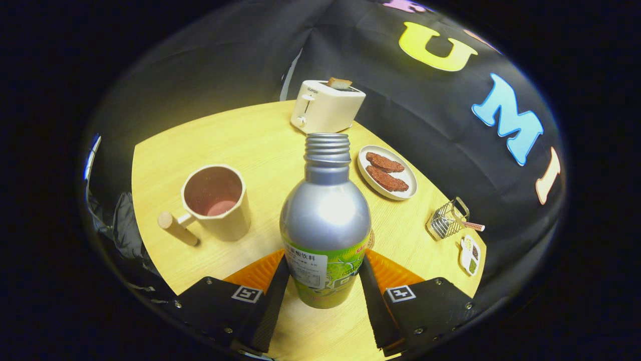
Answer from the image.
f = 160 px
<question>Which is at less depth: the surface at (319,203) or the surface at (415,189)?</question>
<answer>The surface at (319,203).</answer>
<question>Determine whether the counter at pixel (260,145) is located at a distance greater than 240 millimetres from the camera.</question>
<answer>Yes.</answer>
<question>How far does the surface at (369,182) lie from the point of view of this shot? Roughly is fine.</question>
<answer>387 millimetres.</answer>
